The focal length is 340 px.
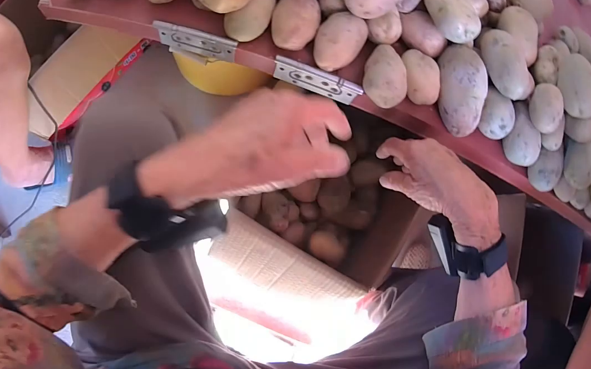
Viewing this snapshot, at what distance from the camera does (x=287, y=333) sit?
71.7 cm

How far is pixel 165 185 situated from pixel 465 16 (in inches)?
14.03

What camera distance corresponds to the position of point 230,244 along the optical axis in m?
0.514

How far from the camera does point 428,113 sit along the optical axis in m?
0.400

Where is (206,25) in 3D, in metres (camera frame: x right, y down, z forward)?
(-0.096, -0.183, 0.352)

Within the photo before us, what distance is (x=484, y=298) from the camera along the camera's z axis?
11.08 inches

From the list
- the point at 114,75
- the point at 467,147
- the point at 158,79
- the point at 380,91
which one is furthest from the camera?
the point at 158,79

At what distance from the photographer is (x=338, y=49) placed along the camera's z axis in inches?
13.48

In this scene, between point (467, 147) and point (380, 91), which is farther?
point (467, 147)

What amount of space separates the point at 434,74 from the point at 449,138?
0.097 meters

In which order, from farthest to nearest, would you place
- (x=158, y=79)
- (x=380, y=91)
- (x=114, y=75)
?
(x=158, y=79)
(x=114, y=75)
(x=380, y=91)

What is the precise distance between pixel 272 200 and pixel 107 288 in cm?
41.5

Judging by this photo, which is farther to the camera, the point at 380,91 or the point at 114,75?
the point at 114,75

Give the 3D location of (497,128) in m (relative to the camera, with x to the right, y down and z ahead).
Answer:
(0.255, -0.067, 0.371)

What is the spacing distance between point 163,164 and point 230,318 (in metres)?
0.582

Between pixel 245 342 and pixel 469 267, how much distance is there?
0.526m

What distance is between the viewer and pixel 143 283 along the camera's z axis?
29.0cm

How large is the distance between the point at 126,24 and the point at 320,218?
50.8 cm

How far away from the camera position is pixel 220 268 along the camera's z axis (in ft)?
2.366

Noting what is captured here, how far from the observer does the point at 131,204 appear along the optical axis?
0.624ft

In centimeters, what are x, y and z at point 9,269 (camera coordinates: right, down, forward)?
(-18.8, 5.9, 16.5)

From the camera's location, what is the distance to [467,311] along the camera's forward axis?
29.6cm
